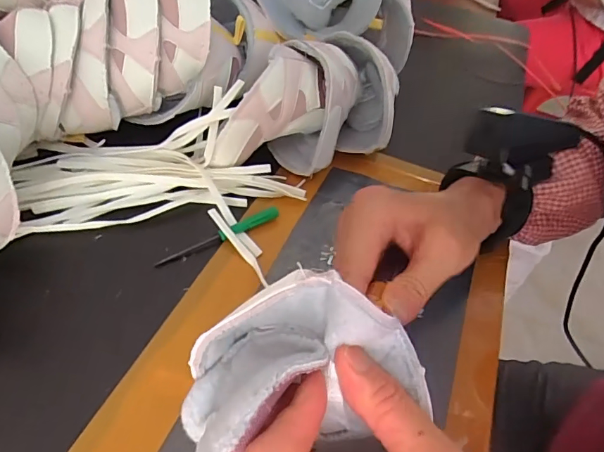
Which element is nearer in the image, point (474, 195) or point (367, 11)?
point (474, 195)

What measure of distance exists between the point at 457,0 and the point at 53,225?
1.616m

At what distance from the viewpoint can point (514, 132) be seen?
0.266 meters

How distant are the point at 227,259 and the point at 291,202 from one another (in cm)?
7.8

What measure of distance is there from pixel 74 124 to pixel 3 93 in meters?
0.064

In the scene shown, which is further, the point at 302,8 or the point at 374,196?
the point at 302,8

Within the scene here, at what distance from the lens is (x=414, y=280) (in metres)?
0.232

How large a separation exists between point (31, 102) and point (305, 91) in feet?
0.664

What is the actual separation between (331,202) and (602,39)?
51.87 inches

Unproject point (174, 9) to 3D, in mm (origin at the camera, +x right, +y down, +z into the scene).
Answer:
(-97, -166, 341)

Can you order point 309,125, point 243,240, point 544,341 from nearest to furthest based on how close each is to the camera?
point 243,240 → point 309,125 → point 544,341

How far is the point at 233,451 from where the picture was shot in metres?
0.159

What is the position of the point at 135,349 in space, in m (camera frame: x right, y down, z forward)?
(-0.109, 0.082, 0.296)

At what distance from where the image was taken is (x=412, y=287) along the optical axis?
231mm

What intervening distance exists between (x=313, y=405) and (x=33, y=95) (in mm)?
298

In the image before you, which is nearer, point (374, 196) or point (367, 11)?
point (374, 196)

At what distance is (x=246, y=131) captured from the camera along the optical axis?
35.3cm

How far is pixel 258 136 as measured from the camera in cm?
36.5

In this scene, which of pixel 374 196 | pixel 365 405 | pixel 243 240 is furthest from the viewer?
pixel 243 240

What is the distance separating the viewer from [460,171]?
0.312 m

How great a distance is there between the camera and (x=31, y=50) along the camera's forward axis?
1.054ft

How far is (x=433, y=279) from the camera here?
23.3 centimetres

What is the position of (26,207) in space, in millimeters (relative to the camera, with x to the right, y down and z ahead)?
(-207, -14, 339)
